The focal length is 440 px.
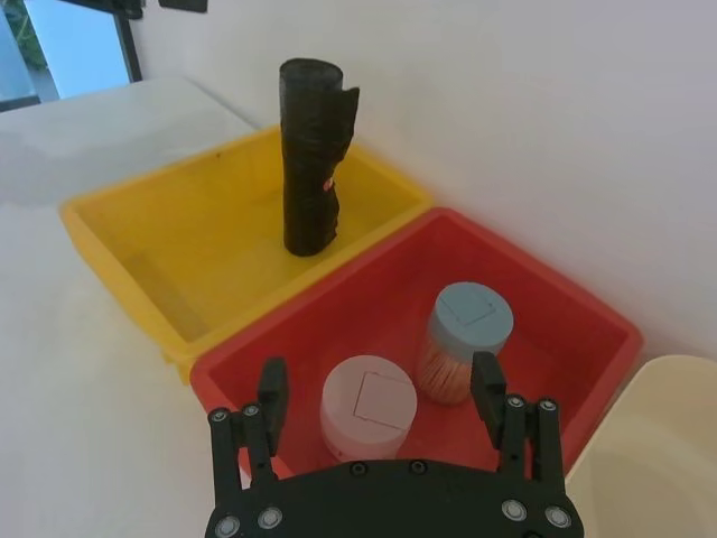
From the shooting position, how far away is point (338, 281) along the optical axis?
0.309 meters

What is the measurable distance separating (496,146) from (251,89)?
0.342m

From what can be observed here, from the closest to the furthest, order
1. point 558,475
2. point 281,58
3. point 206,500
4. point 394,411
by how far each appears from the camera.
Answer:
point 558,475, point 394,411, point 206,500, point 281,58

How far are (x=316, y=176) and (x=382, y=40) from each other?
14.7cm

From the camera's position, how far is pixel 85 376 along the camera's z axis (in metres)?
0.317

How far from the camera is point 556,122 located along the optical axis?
314 mm

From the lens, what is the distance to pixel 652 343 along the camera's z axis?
1.100 ft

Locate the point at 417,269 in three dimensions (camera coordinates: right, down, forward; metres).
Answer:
(0.050, 0.000, 0.391)

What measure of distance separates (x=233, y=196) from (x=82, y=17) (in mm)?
647

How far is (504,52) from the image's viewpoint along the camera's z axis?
31.8 cm

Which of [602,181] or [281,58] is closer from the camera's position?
[602,181]

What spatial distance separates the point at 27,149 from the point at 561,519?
0.582 m

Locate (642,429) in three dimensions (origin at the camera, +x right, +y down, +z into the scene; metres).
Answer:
(0.207, 0.118, 0.319)

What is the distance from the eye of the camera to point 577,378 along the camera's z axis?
1.158 ft

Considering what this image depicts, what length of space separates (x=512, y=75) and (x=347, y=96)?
124 mm

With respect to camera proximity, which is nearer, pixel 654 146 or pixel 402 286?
pixel 654 146

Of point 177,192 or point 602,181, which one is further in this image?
point 177,192

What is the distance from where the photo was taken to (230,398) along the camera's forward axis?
0.268 m

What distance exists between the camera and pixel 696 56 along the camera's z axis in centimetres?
24.1

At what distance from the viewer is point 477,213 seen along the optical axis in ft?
1.314

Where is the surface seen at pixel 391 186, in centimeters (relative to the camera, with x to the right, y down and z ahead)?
(2.9, -7.7, 41.4)

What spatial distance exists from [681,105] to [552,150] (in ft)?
0.276

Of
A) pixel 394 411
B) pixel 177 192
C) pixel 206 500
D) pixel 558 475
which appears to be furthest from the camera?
pixel 177 192
